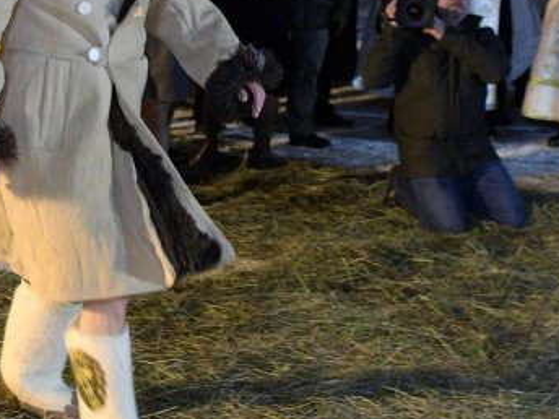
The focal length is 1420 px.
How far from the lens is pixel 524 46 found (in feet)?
26.2

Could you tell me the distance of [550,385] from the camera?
4505 mm

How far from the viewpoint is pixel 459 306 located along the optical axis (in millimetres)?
5271

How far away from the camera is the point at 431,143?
658 centimetres

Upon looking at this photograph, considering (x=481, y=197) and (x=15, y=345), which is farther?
(x=481, y=197)

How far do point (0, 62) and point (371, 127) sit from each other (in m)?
5.95

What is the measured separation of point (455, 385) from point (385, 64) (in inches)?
100

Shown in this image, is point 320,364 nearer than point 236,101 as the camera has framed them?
No

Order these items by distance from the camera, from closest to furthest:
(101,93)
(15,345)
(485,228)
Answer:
(101,93) → (15,345) → (485,228)

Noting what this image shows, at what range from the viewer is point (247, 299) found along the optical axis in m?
5.35

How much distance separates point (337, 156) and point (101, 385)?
4.80m

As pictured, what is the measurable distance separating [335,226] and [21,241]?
3.13 m

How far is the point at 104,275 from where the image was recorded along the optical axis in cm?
341

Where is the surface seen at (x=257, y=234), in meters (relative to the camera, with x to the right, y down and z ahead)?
(-0.10, 0.11, 6.37)

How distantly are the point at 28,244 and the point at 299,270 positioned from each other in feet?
7.79

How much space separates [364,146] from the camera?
847 centimetres

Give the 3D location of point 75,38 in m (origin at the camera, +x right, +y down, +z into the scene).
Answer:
(-0.49, -0.41, 3.40)

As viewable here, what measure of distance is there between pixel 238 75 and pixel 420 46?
120 inches

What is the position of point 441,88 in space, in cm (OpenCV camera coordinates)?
(76, -57, 660)

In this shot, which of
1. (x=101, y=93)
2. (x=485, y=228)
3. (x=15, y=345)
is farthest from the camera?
(x=485, y=228)

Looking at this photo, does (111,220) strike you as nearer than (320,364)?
Yes

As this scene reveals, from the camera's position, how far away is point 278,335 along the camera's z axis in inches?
194

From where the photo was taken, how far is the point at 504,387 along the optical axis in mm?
4470
